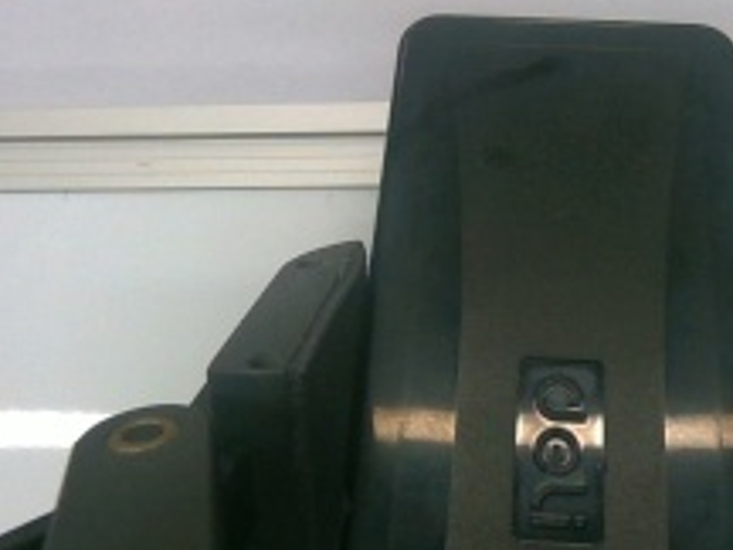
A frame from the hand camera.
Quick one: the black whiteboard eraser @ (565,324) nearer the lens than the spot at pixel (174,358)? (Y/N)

Y

